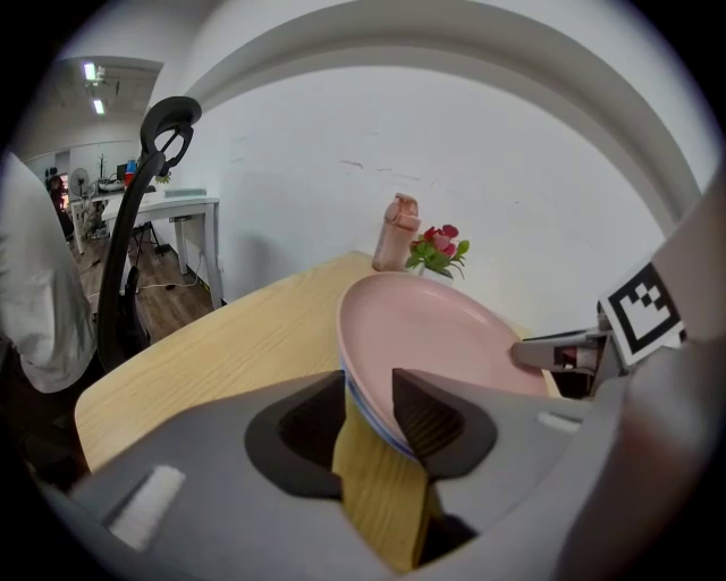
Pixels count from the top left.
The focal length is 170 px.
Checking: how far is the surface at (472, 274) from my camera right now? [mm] Approximately 415mm.
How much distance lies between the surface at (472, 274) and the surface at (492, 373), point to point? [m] Approximately 0.332m.
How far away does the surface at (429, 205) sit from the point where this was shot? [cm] Approximately 39.9cm.
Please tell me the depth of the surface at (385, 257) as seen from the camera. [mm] Approximately 391mm.
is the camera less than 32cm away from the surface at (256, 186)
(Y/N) N.
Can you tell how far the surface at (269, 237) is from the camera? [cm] Approximately 63.6cm.
